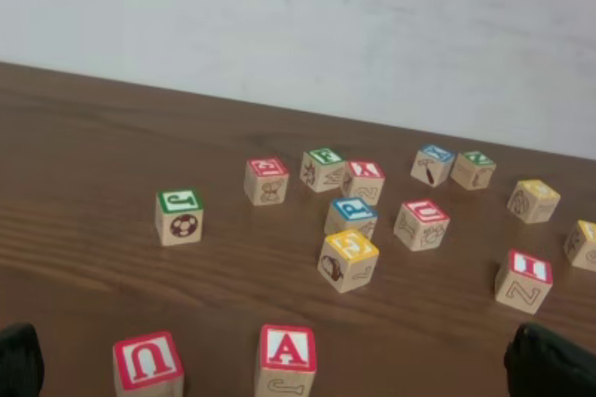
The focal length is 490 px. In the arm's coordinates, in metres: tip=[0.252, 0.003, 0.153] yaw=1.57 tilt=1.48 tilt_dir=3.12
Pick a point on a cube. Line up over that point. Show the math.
Cube: at (348, 253)
Where the gripper would land: below the picture
Error right in the picture ≈ 0.078 m
Error up in the picture ≈ 0.202 m
Picture right, in the arm's axes = (cos(yaw), sin(yaw)) = (cos(1.57), sin(1.57)) = (0.001, 1.000)
Picture up, in the arm's axes = (-sin(yaw), cos(yaw)) = (-1.000, 0.001)
Move = error right · picture right + error up · picture up = 0.078 · (0.001, 1.000) + 0.202 · (-1.000, 0.001) = (-0.202, 0.078) m
New position = tip + move = (0.252, 0.003) + (-0.202, 0.078) = (0.050, 0.081) m
Distance to move = √((-0.202)² + 0.078²) = 0.217 m
Lined up before the move (within 0.02 m)? 0.217 ≥ 0.02, so no
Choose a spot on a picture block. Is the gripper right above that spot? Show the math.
Picture block: at (421, 226)
Where the gripper would land: below the picture
Error right in the picture ≈ 0.146 m
Error up in the picture ≈ 0.251 m
Picture right, in the arm's axes = (cos(yaw), sin(yaw)) = (cos(1.57), sin(1.57)) = (0.001, 1.000)
Picture up, in the arm's axes = (-sin(yaw), cos(yaw)) = (-1.000, 0.001)
Move = error right · picture right + error up · picture up = 0.146 · (0.001, 1.000) + 0.251 · (-1.000, 0.001) = (-0.251, 0.146) m
New position = tip + move = (0.252, 0.003) + (-0.251, 0.146) = (0.001, 0.149) m
Distance to move = √((-0.251)² + 0.146²) = 0.290 m
Lined up (within 0.02 m)? 0.290 ≥ 0.02, so no
